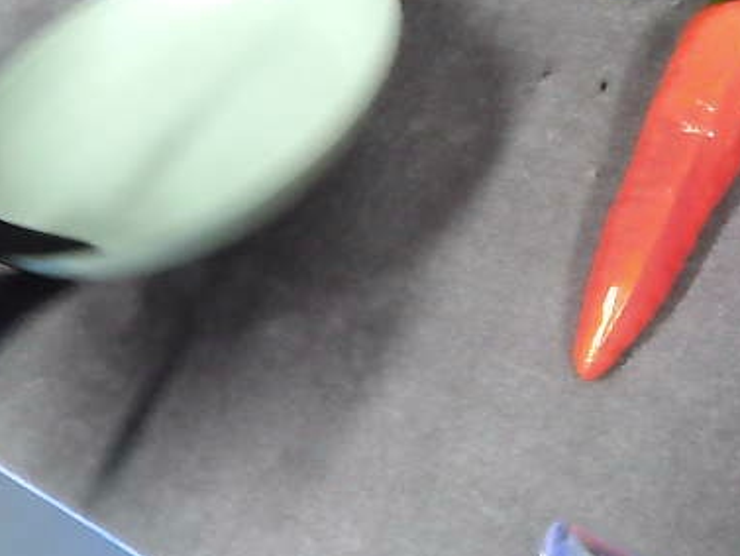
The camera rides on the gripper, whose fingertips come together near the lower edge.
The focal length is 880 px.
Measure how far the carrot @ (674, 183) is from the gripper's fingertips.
240 millimeters
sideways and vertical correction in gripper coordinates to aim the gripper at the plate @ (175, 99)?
left 32 millimeters / up 45 millimeters
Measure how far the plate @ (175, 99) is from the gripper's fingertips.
314 millimeters
